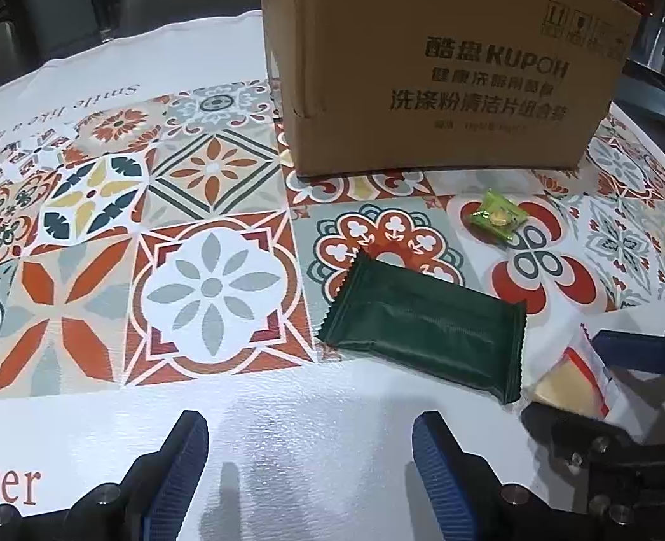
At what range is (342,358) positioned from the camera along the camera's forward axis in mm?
169

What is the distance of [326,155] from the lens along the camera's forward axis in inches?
8.90

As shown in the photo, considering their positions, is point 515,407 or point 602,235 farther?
point 602,235

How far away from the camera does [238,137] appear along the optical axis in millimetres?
273

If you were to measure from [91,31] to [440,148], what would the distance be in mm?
1549

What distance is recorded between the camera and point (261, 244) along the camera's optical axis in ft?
0.686

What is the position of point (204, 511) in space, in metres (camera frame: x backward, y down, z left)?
(-0.125, 0.092, 0.049)

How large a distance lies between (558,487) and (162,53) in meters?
0.567

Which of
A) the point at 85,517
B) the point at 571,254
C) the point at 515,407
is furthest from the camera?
the point at 571,254

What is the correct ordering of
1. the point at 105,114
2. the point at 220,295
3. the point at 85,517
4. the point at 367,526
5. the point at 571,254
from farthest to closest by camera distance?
the point at 105,114, the point at 571,254, the point at 220,295, the point at 367,526, the point at 85,517

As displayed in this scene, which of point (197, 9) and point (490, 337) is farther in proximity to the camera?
point (197, 9)

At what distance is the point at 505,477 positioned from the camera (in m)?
0.137

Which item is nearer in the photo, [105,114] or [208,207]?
[208,207]

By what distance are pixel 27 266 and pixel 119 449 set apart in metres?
0.146

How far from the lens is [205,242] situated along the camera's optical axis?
209 mm

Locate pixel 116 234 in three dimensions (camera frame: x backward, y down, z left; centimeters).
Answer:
(-21.3, -2.5, 13.1)

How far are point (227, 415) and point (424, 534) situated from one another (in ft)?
0.311

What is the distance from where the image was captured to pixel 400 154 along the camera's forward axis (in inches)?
9.33

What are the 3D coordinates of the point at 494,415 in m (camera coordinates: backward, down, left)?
(-0.154, 0.062, -0.073)

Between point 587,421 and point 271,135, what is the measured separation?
0.865 ft

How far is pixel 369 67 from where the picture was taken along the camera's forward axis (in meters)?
0.184

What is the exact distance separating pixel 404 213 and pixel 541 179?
0.129 metres

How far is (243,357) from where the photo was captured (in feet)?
0.550
